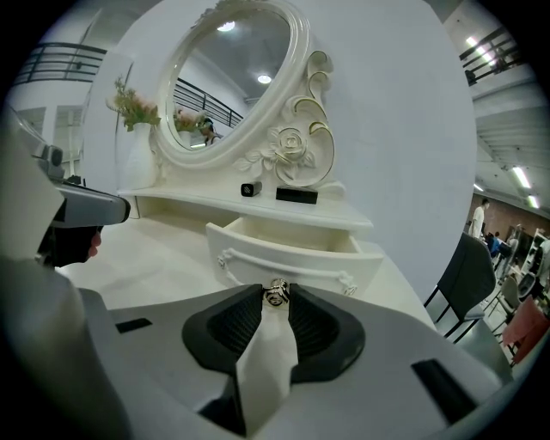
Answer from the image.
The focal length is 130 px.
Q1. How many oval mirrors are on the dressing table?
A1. Just one.

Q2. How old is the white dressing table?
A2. The photo can't show how old the dressing table is.

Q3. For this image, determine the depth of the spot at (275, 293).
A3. Its depth is about 10.2cm.

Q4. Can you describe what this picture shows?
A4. A gripper holds a small, ornate metallic item in front of a white dressing table with an open drawer, a carved mirror and a vase of flowers, with chairs and people in the background at right.

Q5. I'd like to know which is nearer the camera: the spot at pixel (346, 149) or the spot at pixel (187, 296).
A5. The spot at pixel (187, 296), it seems.

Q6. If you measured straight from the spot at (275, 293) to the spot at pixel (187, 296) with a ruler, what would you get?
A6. Around 10.2cm.

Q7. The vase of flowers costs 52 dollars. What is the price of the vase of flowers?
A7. The vase of flowers costs 52 dollars.

